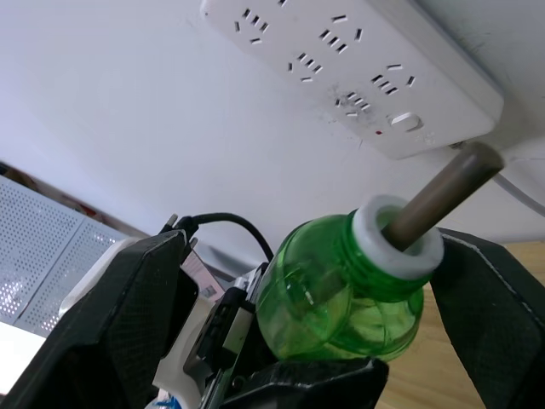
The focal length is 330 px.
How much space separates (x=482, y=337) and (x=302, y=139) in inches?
11.53

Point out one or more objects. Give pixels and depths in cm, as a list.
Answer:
- wick (443, 194): 6.9 cm

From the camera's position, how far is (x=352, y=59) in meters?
0.190

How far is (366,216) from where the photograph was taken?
0.080 m

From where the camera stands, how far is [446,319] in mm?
86

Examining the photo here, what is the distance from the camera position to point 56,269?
1.096m

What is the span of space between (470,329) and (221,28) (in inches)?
8.26

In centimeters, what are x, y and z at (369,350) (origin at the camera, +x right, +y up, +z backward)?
(2.6, -4.0, -8.9)

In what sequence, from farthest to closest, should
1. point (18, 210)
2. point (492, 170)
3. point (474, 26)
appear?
point (18, 210)
point (474, 26)
point (492, 170)

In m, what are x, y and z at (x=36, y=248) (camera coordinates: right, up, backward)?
(-0.789, -0.151, -1.092)

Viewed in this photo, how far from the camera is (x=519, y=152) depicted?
246 millimetres

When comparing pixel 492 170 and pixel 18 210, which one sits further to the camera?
pixel 18 210

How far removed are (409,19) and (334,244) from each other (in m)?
0.145

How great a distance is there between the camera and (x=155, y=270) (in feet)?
0.258

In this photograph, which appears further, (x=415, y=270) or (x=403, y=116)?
(x=403, y=116)

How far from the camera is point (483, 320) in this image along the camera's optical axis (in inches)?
2.85

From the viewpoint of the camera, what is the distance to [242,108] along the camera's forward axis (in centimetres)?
33.9

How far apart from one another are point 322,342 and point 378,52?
0.510 feet
